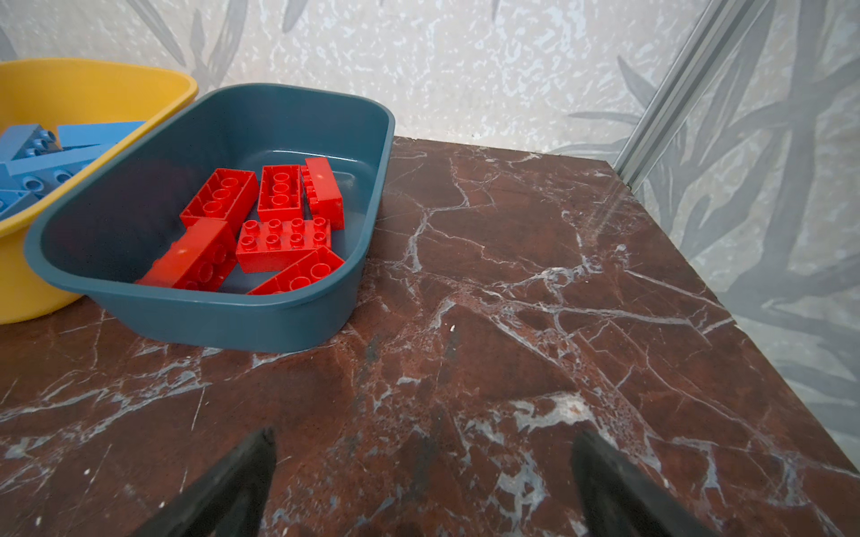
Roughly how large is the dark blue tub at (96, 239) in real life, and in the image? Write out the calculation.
Real size ~ 16.3 cm
Edges: (72, 190), (371, 235)
Apparent size = sqrt((371 - 72)**2 + (235 - 190)**2) = 302 px
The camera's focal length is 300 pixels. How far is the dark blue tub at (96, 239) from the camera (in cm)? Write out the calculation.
Distance from the camera = focal length * real size / apparent size = 300 * 16.3 / 302 = 16.2 cm
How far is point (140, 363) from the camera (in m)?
0.176
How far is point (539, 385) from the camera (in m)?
0.196
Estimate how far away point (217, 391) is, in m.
0.171
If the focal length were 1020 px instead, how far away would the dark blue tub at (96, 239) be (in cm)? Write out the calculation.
Distance from the camera = focal length * real size / apparent size = 1020 * 16.3 / 302 = 55.1 cm
